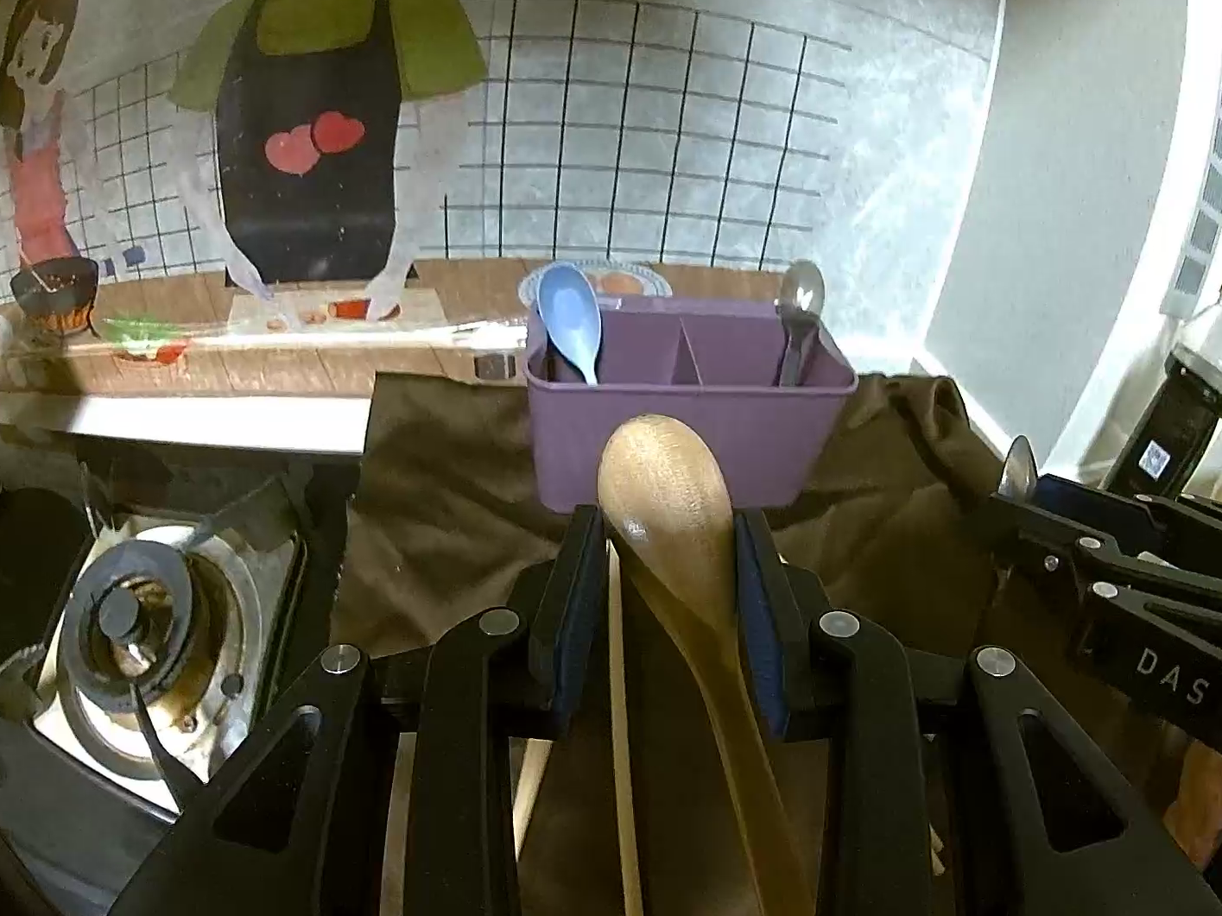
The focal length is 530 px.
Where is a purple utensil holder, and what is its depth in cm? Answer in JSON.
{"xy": [709, 350], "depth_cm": 35.2}
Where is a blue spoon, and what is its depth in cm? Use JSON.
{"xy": [566, 300], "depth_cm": 30.7}
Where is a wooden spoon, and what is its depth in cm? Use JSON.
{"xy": [661, 490], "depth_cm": 11.9}
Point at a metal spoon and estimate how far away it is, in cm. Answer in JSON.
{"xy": [800, 292], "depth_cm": 34.3}
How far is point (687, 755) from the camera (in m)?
0.20
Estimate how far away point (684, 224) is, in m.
0.39
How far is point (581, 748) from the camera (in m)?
0.20
